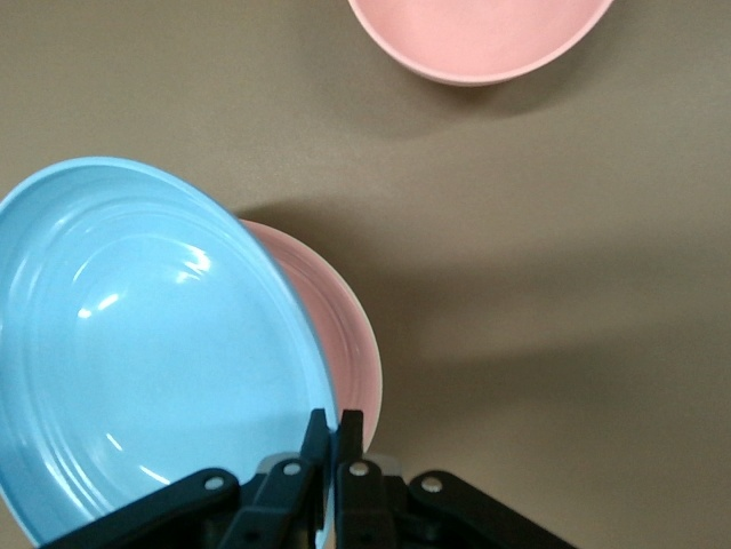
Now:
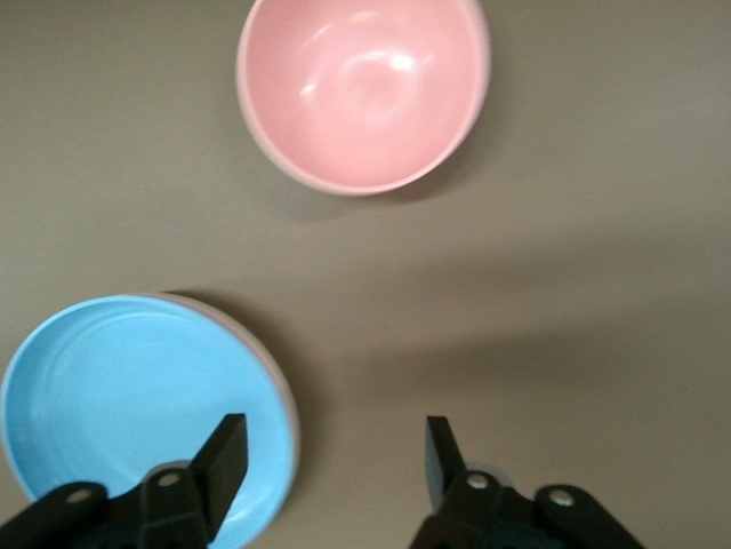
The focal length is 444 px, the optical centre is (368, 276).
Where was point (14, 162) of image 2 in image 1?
[72, 79]
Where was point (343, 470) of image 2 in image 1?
[431, 426]
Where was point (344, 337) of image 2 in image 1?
[437, 272]
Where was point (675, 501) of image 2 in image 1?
out of view
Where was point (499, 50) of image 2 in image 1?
out of view
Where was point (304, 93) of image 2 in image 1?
out of view
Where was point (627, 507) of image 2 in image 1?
out of view
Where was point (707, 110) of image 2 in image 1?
out of view
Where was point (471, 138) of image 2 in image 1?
[593, 35]
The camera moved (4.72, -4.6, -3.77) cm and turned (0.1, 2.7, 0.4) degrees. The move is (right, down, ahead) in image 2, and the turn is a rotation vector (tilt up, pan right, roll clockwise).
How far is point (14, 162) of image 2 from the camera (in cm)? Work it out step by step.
Match in image 1: (72, 79)
Lens distortion: small
Corrected for the turn = (72, 79) rotated by (-0.1, -2.7, -0.4) degrees = (40, 76)
Shift in y = 76 − 162 = -86 px
Pixels from centre = 76 − 276 = -200 px
Depth = (focal length × move down − pixels from centre × move ahead) / shift = (444 × (-4.6) − (-200) × (-3.77)) / (-86) = (-2042.4 − 754) / (-86) = -2796.4 / (-86) = 32.5 cm
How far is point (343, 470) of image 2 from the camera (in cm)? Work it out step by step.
Match in image 1: (431, 426)
Lens distortion: small
Corrected for the turn = (431, 426) rotated by (-0.1, -2.7, -0.4) degrees = (411, 426)
Shift in x = 411 − 343 = 68 px
Pixels from centre = 411 − 368 = 43 px
Depth = (focal length × move right − pixels from centre × move ahead) / shift = (444 × 4.72 − 43 × (-3.77)) / 68 = (2095.68 − (-162.11)) / 68 = 2257.79 / 68 = 33.2 cm
